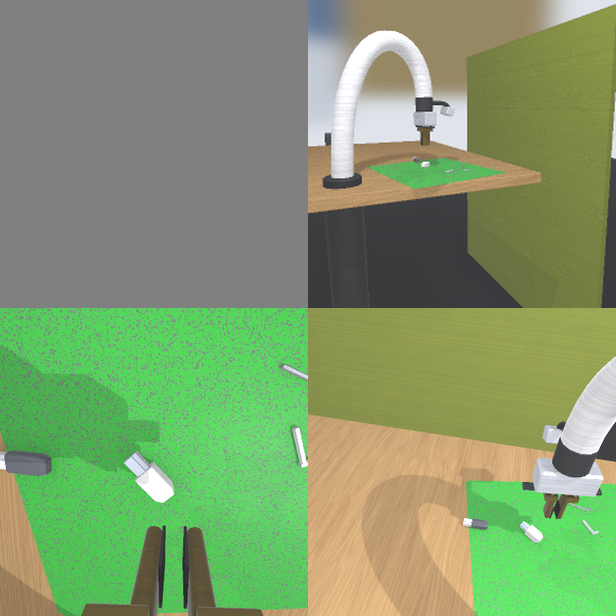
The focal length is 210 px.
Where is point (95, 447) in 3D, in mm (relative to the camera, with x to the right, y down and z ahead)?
(-44, -12, 170)

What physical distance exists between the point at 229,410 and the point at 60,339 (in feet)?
0.412

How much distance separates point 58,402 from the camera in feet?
0.528

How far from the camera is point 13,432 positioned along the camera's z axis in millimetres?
172

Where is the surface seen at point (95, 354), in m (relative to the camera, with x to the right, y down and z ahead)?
(-0.039, -0.073, 0.148)

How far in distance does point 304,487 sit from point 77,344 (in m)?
0.200

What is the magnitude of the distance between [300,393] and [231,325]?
67 mm

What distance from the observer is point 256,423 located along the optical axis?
151mm

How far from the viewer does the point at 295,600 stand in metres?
0.201

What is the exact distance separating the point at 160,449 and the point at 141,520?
0.067 m

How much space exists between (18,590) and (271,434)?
0.913ft

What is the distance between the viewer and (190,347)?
13.9 centimetres

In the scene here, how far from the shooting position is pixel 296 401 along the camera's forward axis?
143 mm

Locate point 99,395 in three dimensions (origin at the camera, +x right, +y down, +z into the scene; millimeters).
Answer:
(-39, -48, 156)

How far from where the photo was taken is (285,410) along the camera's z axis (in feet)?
0.478

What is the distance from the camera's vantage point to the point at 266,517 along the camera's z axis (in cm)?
17.5

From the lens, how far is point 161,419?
0.516 feet
